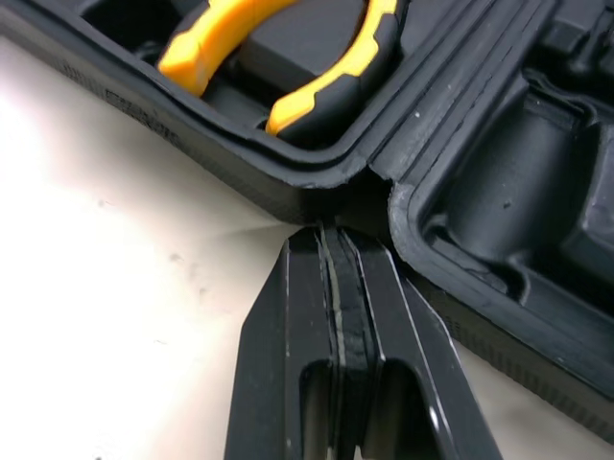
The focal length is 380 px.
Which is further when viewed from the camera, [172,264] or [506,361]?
[172,264]

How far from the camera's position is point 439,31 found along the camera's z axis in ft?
0.332

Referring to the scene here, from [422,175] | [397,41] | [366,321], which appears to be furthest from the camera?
[397,41]

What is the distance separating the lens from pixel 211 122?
8.2 cm

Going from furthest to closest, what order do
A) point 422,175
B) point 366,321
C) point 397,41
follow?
point 397,41 > point 422,175 > point 366,321

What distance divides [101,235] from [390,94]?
91 millimetres

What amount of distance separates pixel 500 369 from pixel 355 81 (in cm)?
7.5

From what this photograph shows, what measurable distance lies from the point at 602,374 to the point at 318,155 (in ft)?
0.214

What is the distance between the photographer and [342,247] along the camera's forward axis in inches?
2.94

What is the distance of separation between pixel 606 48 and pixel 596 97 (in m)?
0.015

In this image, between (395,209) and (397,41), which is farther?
(397,41)

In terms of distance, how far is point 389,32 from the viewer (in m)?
0.101

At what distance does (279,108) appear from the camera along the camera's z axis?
0.092m

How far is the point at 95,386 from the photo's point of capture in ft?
0.320

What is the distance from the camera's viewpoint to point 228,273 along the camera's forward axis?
4.18 inches

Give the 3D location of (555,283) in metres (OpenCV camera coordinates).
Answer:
(0.061, 0.013, 0.091)

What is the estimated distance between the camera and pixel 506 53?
4.09 inches

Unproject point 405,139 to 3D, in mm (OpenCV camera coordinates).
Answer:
(23, -21, 87)

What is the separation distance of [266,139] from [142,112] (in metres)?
0.036

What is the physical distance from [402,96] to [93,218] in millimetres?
95

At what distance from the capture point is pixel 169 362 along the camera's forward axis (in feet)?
0.325

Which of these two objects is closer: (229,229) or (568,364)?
(568,364)

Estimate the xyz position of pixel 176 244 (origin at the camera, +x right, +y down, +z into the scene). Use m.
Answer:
(-0.037, 0.004, 0.110)
